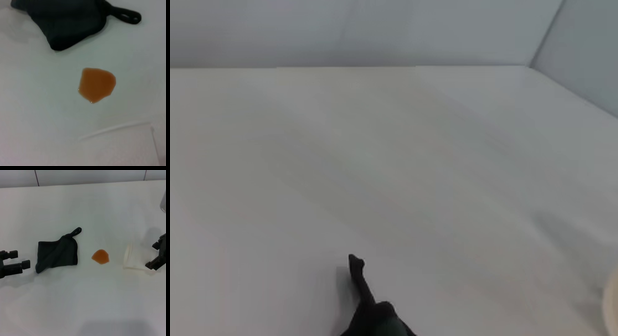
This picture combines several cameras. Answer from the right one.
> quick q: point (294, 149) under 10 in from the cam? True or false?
False
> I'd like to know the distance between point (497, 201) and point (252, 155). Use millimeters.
193 mm
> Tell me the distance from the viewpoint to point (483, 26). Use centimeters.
83.9 cm
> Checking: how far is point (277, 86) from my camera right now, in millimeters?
561 mm
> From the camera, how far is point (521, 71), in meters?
0.940 m
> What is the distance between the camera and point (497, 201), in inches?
21.8 in
